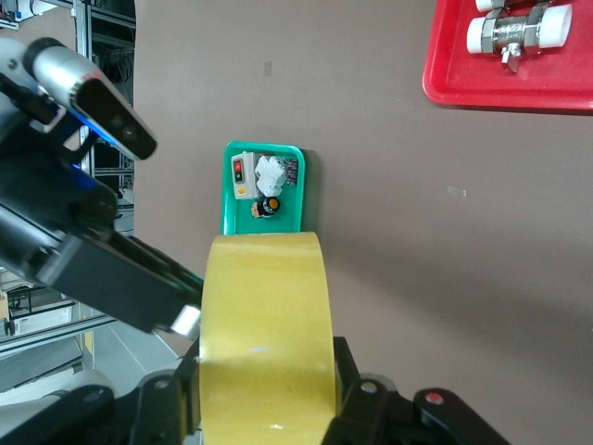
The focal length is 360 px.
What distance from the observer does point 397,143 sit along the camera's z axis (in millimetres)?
581

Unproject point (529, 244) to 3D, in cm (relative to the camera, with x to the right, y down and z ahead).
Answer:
(30.2, 2.7, 46.5)

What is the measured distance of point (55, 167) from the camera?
0.196m

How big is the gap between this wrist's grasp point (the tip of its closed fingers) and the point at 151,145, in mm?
133

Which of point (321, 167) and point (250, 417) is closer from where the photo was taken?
point (250, 417)

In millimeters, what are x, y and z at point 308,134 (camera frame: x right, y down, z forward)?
(18, -177, 713)

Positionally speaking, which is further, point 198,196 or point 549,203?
point 198,196

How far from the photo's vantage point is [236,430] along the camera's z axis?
0.419 ft

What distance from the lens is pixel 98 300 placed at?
0.177 m

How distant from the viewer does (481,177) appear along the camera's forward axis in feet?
1.636

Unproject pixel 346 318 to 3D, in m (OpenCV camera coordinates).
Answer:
(0.093, 0.182, 0.692)

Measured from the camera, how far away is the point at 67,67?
0.166 m

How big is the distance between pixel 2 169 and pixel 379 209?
524 mm

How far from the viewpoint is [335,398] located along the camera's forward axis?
0.128 metres

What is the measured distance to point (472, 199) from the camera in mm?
510

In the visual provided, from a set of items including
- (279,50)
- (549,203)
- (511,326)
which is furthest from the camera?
(279,50)

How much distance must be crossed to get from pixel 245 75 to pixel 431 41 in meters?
0.462

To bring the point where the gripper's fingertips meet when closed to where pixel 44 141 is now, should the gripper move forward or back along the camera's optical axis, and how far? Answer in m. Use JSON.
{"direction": "forward", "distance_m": 0.031}

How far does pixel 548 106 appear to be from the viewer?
424mm

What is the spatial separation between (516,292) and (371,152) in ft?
1.006

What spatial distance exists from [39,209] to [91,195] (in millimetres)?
25

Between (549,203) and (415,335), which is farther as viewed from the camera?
(415,335)

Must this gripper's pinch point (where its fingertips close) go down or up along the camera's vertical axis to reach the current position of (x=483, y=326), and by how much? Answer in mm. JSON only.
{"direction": "down", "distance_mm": 89}

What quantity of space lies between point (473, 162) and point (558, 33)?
0.562 ft

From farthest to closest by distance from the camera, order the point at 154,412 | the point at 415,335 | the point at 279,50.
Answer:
the point at 279,50, the point at 415,335, the point at 154,412

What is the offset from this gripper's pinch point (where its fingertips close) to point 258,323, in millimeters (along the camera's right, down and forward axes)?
(-4, -23, -32)

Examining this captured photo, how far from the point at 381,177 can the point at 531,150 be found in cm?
22.1
